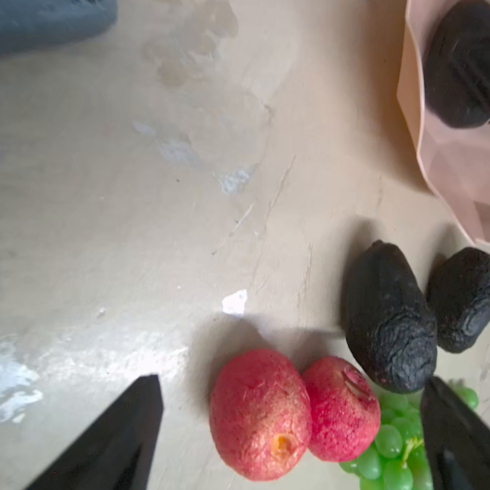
| the red fruit @ x=259, y=396 left-right offset from the gripper axis (m; positive means right) | -0.014 |
| the dark bumpy avocado @ x=392, y=323 L-R distance from jaws (m; count right as positive) | 0.066 |
| TCP advance needed to reach the red fruit @ x=259, y=396 (m) | 0.049 |
